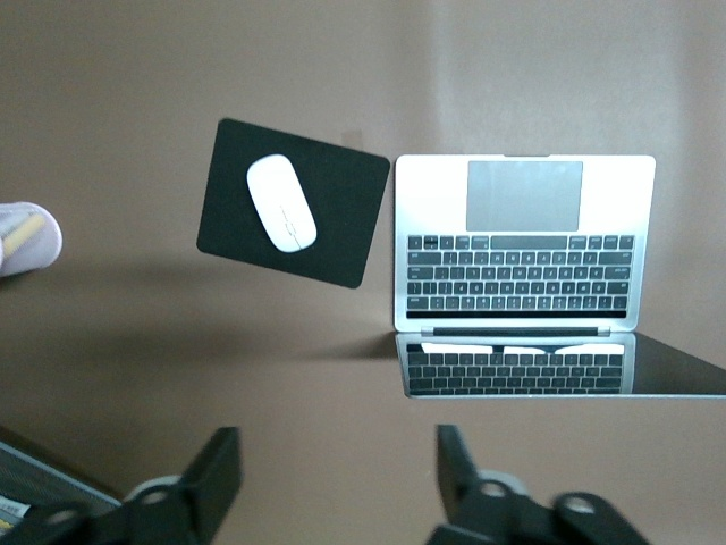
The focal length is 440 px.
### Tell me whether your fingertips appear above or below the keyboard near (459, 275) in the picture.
Below

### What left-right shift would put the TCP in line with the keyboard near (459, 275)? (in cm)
Right by 12.3 centimetres

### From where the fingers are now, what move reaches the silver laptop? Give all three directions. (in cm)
Right by 19.4 centimetres / up by 6.3 centimetres / forward by 37.0 centimetres

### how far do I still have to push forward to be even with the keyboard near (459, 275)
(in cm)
37.3 centimetres

